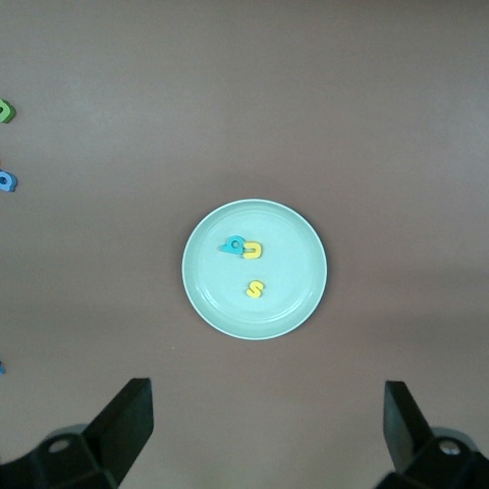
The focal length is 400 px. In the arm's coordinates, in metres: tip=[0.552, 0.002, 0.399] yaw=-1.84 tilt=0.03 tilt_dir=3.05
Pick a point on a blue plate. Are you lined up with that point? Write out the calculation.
Blue plate: at (289, 267)
Spot straight below the gripper: (285, 247)
Gap right in the image ~ 0.005 m
Gap up in the image ~ -0.029 m
Image right, in the arm's axes = (cos(yaw), sin(yaw)) = (cos(-1.84), sin(-1.84)) = (-0.266, -0.964)
Image up, in the arm's axes = (-sin(yaw), cos(yaw)) = (0.964, -0.266)
Move = gap right * image right + gap up * image up = 0.005 * (-0.266, -0.964) + (-0.029) * (0.964, -0.266) = (-0.029, 0.003) m
Goal = tip + move = (0.552, 0.002) + (-0.029, 0.003) = (0.523, 0.005) m
Length of the move = sqrt((-0.029)**2 + 0.003**2) = 0.029 m
Lined up (within 0.02 m)? 0.029 >= 0.02, so no
